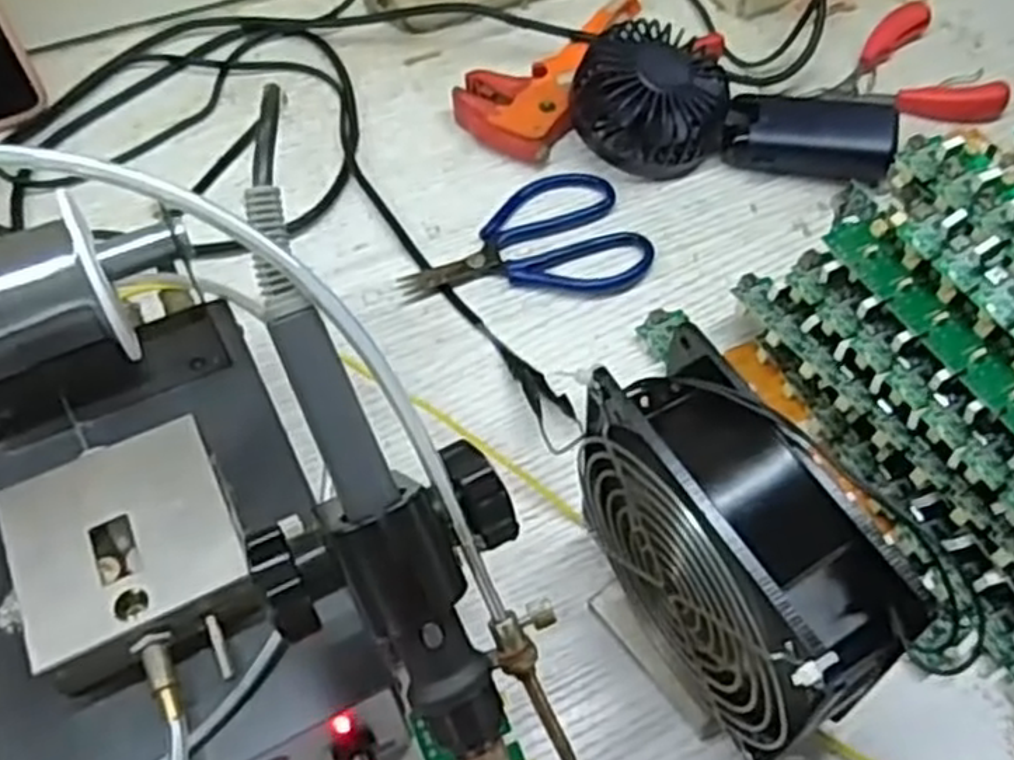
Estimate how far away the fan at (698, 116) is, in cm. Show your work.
Edges: (575, 75), (886, 174)
Actual span: about 18.6 cm
Span in pixels = sqrt((886 - 575)^2 + (174 - 75)^2) = 326 px
Focal length: about 940 px
Distance from the camera = focal length * actual span / span in pixels = 940 * 18.6 / 326 = 53.6 cm
